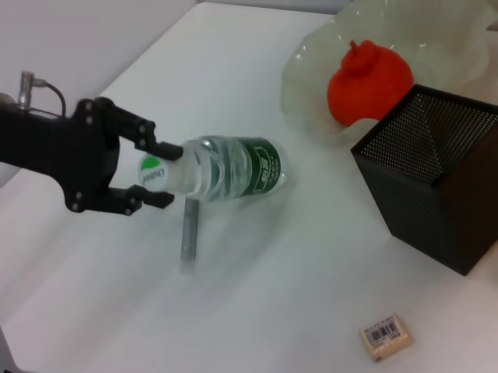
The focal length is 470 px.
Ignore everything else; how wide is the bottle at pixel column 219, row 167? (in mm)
54 mm wide.
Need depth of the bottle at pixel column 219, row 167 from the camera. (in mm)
Maybe 384 mm.
